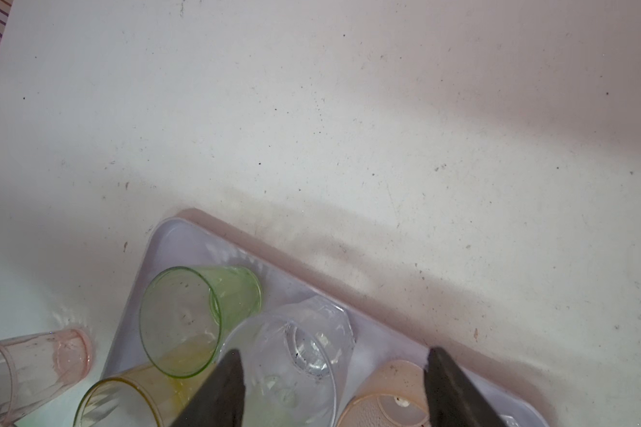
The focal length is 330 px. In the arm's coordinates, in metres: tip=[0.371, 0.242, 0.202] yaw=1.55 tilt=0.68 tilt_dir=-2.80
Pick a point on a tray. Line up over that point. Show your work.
Tray: pixel (181, 243)
Where the gripper would land: (395, 284)
Offset right in the picture ≈ -0.218 m
Offset up in the picture ≈ 0.029 m
Picture right, in the arm's axes = (cos(yaw), sin(yaw)) = (cos(1.55), sin(1.55)) = (0.021, 1.000)
Picture up, in the arm's axes = (-sin(yaw), cos(yaw)) = (-1.000, 0.021)
Move = offset right · picture right + offset up · picture up = -0.218 · (0.021, 1.000) + 0.029 · (-1.000, 0.021) = (-0.034, -0.217) m
Target = tip + move = (0.371, 0.242) + (-0.034, -0.217) = (0.337, 0.025) m
Distance to move = √((-0.034)² + (-0.217)²) = 0.220 m
Lined up before moving (within 0.02 m)? 0.220 ≥ 0.02, so no
